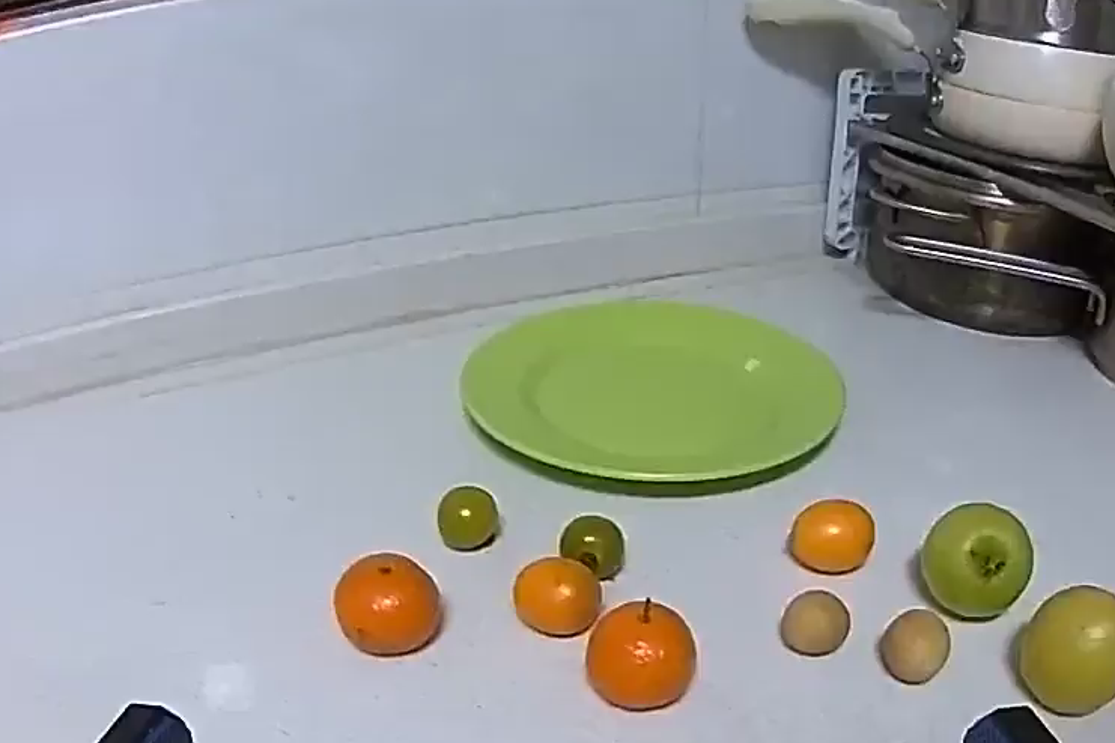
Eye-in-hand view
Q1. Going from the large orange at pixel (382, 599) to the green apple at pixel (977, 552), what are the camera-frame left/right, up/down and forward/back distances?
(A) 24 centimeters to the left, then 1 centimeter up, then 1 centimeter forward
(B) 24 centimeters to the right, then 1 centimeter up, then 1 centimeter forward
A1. (B) 24 centimeters to the right, then 1 centimeter up, then 1 centimeter forward

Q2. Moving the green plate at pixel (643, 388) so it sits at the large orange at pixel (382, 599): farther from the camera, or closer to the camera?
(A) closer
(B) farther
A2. (A) closer

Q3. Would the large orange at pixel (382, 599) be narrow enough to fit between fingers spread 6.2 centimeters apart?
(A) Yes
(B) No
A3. (A) Yes

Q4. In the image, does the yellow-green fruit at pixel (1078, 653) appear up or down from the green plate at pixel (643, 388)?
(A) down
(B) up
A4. (A) down

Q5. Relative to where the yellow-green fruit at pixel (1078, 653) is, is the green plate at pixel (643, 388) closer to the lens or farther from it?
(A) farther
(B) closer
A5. (A) farther

